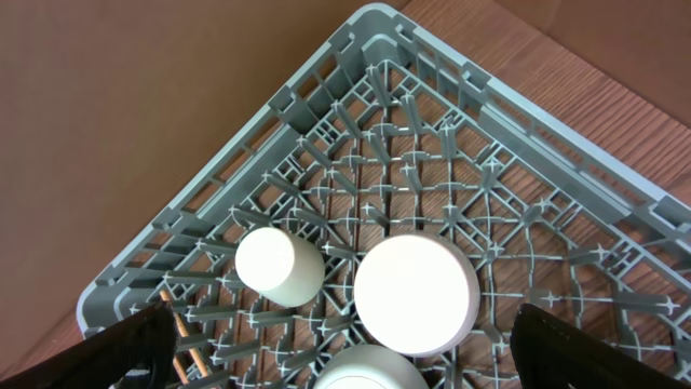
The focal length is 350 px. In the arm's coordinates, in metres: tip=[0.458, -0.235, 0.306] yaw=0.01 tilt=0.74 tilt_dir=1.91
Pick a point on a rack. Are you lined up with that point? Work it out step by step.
Rack: pixel (356, 119)
Going straight down, the gripper lands at: (416, 298)
Gap right in the picture ≈ -0.069 m
Gap up in the picture ≈ 0.210 m
Picture right, in the arm's axes = (cos(yaw), sin(yaw)) = (cos(0.01), sin(0.01)) = (1.000, 0.010)
Picture up, in the arm's axes = (-sin(yaw), cos(yaw)) = (-0.010, 1.000)
Move = gap right × picture right + gap up × picture up = -0.069 × (1.000, 0.010) + 0.210 × (-0.010, 1.000) = (-0.071, 0.209) m
Target = tip + move = (0.458, -0.235) + (-0.071, 0.209) = (0.387, -0.026) m
Distance to move = √((-0.071)² + 0.209²) = 0.221 m
Lined up (within 0.02 m)? 0.221 ≥ 0.02, so no
